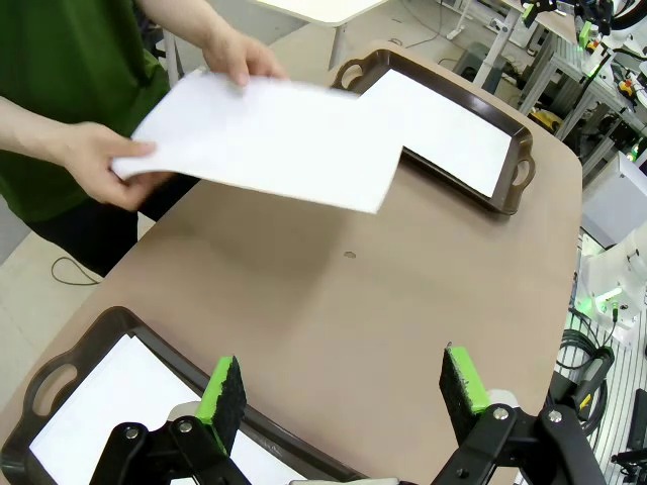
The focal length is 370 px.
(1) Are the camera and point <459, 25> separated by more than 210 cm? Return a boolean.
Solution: true
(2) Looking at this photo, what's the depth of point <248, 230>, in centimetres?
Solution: Around 48.2 cm.
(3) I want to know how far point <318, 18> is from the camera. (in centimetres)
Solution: Point <318, 18> sits about 84.0 cm away.
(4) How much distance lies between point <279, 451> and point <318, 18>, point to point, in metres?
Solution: They're about 0.960 m apart.
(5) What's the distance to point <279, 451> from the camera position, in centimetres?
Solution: The depth is 35.1 cm.
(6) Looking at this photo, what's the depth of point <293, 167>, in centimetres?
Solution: Roughly 33.1 cm from the viewpoint.
